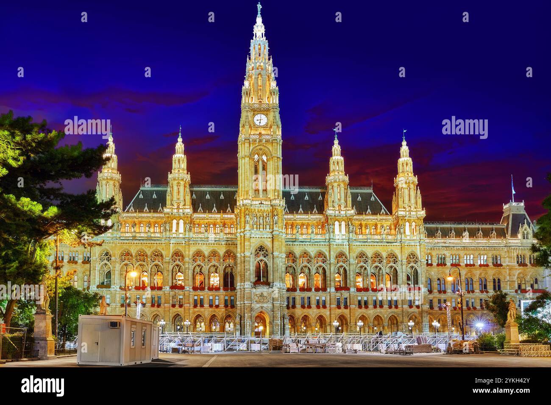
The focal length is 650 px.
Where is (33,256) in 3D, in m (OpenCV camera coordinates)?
(-16.80, 3.72, 44.94)

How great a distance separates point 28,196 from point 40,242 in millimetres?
4145

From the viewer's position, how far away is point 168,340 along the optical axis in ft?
241

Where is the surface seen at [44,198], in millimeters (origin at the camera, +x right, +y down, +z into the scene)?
(-16598, -289, 46438)

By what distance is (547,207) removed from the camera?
51.3 meters

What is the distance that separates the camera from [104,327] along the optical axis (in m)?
33.5

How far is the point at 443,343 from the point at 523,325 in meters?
14.7

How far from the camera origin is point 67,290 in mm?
71938

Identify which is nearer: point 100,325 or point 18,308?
point 100,325

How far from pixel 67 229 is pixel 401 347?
3563cm

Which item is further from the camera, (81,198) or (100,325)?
(81,198)

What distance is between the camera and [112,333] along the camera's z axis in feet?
110

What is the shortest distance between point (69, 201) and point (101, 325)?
1489cm

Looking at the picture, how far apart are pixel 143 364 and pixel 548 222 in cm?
3253

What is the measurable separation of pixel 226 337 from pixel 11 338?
3989cm

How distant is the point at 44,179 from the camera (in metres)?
44.6

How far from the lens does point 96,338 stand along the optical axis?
33.8m

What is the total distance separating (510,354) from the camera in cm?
4825

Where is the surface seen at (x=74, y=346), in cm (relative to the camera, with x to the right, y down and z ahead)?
(-2131, 1528, 6869)

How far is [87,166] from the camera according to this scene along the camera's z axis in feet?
150
